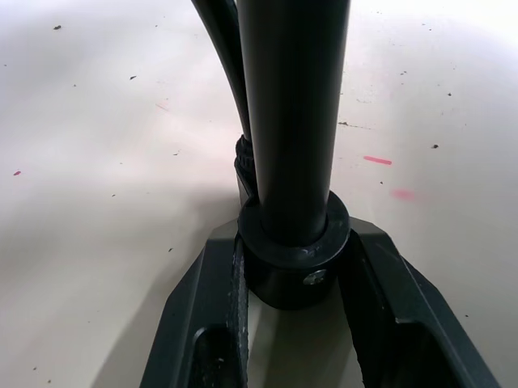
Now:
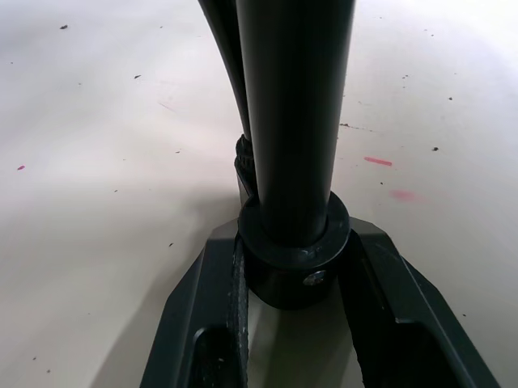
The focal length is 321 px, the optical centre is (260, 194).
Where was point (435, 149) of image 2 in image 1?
[435, 146]
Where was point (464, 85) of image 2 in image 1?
[463, 80]
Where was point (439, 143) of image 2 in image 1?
[438, 140]
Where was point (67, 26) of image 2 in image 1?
[61, 26]
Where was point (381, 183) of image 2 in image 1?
[381, 182]
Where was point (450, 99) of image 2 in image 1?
[449, 94]
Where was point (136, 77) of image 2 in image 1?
[131, 78]
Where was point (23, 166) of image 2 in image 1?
[19, 172]
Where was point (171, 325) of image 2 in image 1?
on the gripper
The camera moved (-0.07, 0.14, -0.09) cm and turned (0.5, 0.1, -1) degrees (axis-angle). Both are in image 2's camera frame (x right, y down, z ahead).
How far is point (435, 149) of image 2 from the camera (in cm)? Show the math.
Match in image 1: (435, 146)
Lens distortion: small
With the camera's turn undone = (435, 146) rotated by (-0.5, -0.1, 1) degrees = (435, 152)
Disparity in y = 152 - 149 = 3 px, too small to triangulate
Depth by eye ~ 13.4 cm
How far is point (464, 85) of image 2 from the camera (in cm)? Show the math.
Match in image 1: (463, 80)
Lens distortion: small
With the camera's turn undone = (463, 80) rotated by (-0.5, -0.1, 1) degrees = (464, 87)
Disparity in y = 87 - 85 = 2 px, too small to triangulate
Depth by eye ~ 16.2 cm
